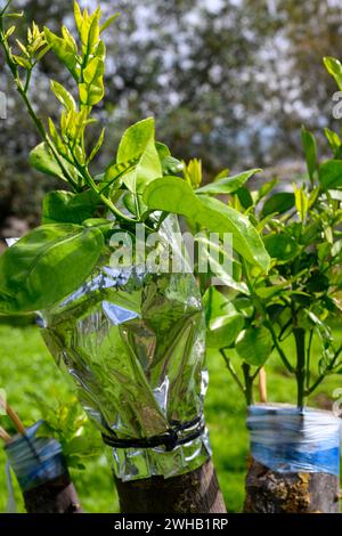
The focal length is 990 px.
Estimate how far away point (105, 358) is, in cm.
90.4
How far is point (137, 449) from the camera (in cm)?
94.0
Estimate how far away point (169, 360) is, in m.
0.921
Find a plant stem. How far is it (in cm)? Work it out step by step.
Location: (265, 317)
Opposite edges: (242, 259), (291, 372)
Apparent span = sqrt((291 - 242)^2 + (372 - 259)^2) = 123 px
True span ≈ 12.6 cm
Depth = focal length * true span / apparent span = 990 * 12.6 / 123 = 101.4 cm
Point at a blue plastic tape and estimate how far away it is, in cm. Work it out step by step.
Location: (35, 459)
Opposite edges: (26, 430), (47, 481)
Apparent span = sqrt((47 - 26)^2 + (481 - 430)^2) = 55 px
True span ≈ 6.3 cm
Depth = focal length * true span / apparent span = 990 * 6.3 / 55 = 113.4 cm
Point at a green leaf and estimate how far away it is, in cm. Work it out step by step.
Location: (208, 216)
Opposite edges: (151, 183), (269, 259)
Apparent span = sqrt((269 - 151)^2 + (259 - 183)^2) = 140 px
True span ≈ 11.7 cm
Depth = focal length * true span / apparent span = 990 * 11.7 / 140 = 82.7 cm
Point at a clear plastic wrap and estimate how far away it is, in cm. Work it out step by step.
Location: (137, 360)
Opposite edges: (107, 256), (167, 477)
Apparent span = sqrt((167 - 107)^2 + (477 - 256)^2) = 229 px
True span ≈ 21.1 cm
Depth = focal length * true span / apparent span = 990 * 21.1 / 229 = 91.2 cm
